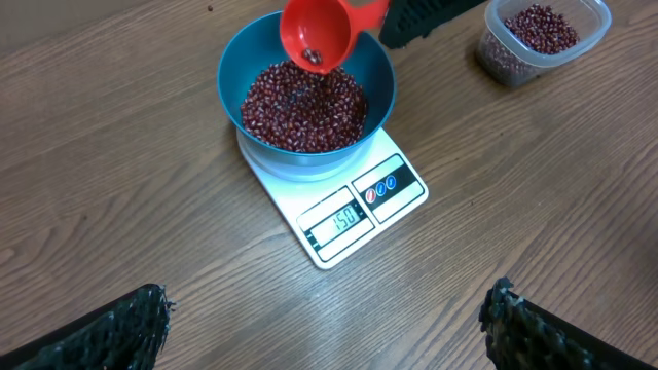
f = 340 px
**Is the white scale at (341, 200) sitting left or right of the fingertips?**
Right

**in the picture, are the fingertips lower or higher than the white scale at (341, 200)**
Lower

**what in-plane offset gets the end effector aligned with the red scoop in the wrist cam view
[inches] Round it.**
Left 0 inches / up 3 inches

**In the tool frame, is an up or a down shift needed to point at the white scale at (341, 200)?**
Down

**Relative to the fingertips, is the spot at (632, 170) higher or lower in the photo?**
Higher

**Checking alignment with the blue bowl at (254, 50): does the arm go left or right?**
Left

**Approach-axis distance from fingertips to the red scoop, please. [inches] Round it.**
Roughly 9 inches

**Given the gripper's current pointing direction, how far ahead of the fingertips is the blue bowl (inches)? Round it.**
Roughly 12 inches

